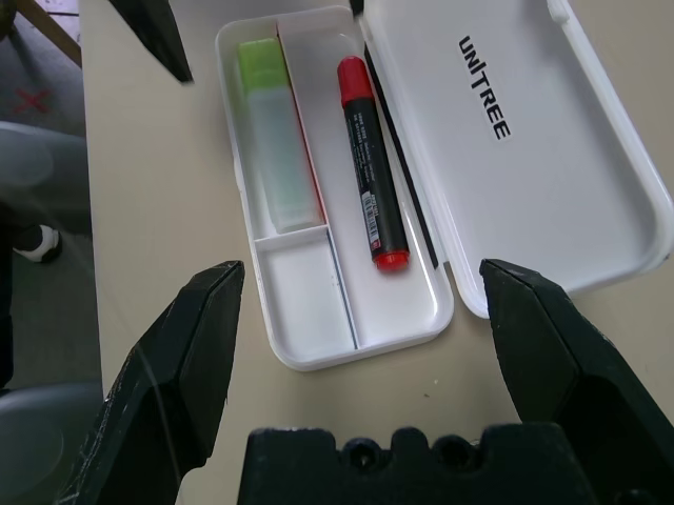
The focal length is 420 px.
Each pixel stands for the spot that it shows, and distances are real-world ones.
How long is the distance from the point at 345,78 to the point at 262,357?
0.155 metres

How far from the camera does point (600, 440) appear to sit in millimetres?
75

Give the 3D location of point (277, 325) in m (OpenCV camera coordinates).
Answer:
(-0.025, 0.036, 0.200)

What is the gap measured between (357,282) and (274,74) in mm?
123

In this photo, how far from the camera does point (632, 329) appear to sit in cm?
20.4

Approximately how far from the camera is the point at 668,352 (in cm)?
20.0

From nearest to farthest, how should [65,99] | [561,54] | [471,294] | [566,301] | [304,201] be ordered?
[566,301] → [561,54] → [471,294] → [304,201] → [65,99]

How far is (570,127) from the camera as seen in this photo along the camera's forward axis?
14.8 cm

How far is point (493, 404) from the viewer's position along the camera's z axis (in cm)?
19.2

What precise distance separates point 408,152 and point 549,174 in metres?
0.077

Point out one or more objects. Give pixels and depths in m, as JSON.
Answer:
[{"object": "red-and-black marker pen", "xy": [372, 164], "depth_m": 0.210}, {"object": "lime-green highlighter", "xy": [271, 127], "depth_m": 0.223}]

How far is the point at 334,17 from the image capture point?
249 millimetres

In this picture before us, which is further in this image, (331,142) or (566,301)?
(331,142)

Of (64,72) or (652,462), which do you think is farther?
(64,72)

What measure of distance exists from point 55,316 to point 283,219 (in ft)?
3.103

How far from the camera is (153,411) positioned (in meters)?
0.077

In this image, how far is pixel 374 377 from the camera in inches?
7.69

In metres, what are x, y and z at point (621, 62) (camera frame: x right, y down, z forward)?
(0.179, -0.116, 0.251)
